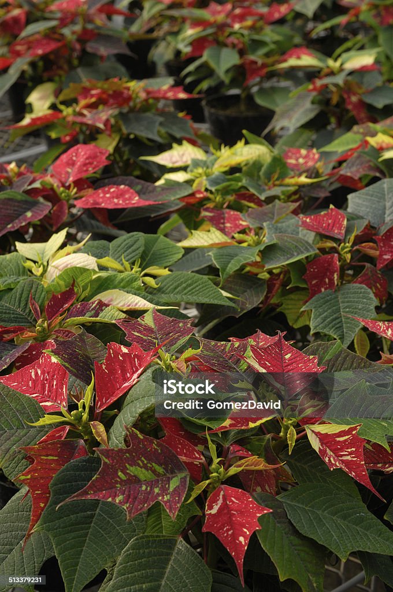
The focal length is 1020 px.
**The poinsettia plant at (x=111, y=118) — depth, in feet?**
Approximately 6.2 feet.

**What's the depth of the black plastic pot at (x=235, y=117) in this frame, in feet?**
7.5 feet or so.

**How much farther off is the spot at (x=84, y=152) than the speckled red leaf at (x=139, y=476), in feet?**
By about 1.8 feet.

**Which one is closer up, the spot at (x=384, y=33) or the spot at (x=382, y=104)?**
The spot at (x=382, y=104) is in front.

